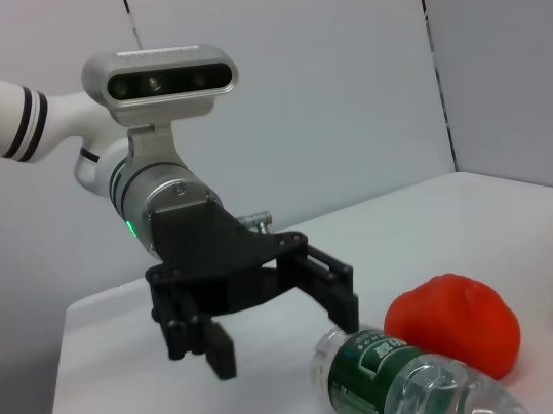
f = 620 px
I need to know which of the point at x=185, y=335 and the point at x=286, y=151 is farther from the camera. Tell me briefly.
The point at x=286, y=151, by depth.
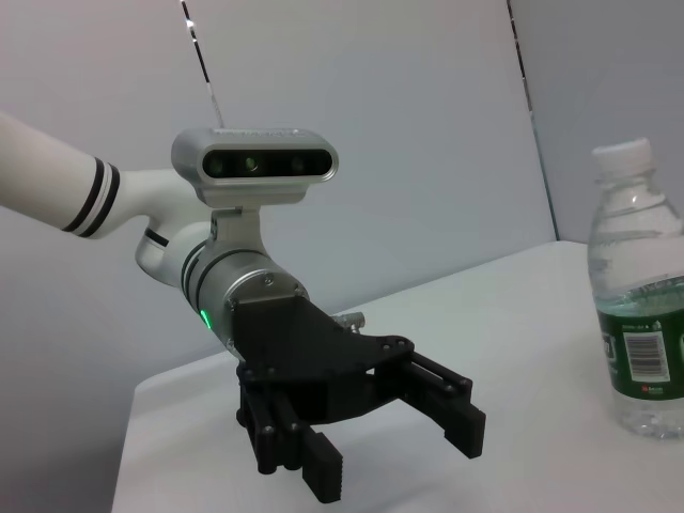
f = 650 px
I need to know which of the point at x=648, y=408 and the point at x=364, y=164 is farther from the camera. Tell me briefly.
The point at x=364, y=164, by depth.
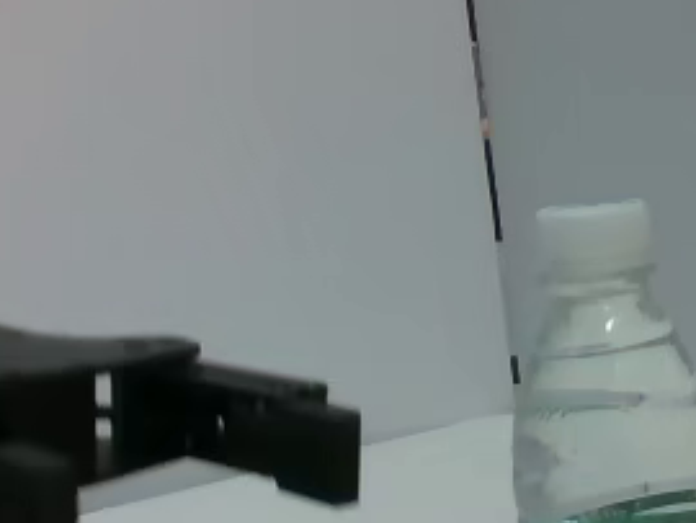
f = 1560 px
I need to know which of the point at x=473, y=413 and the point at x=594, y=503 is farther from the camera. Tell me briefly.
The point at x=473, y=413, by depth.
